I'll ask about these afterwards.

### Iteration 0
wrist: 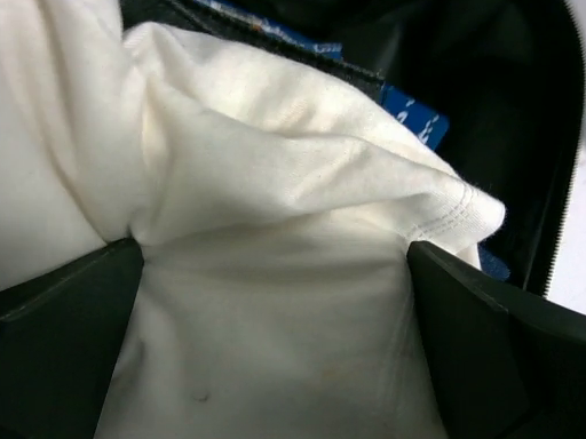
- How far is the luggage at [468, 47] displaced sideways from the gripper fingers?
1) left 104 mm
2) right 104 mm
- 2

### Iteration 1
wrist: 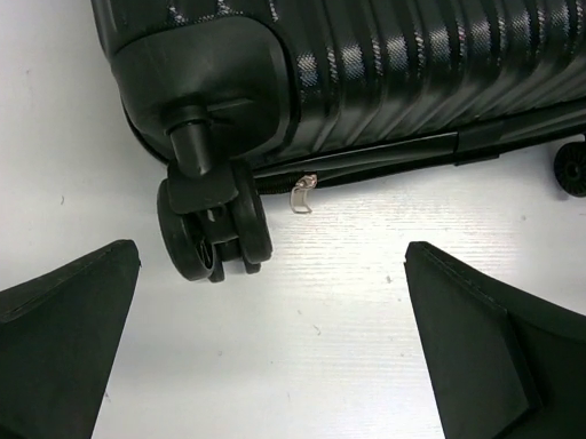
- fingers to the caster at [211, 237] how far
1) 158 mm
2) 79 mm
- 2

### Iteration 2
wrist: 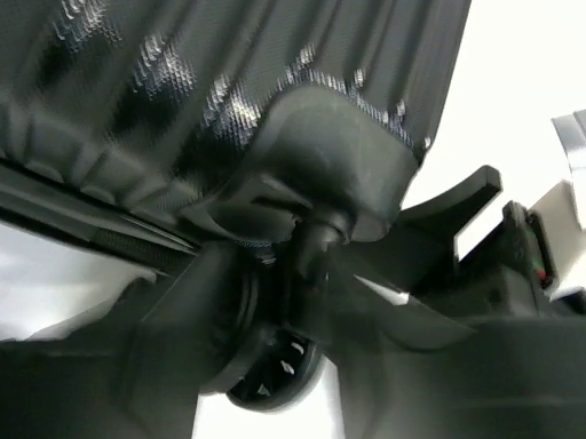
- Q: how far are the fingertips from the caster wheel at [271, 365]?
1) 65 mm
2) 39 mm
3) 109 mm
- 2
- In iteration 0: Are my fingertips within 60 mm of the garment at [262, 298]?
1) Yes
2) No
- 1
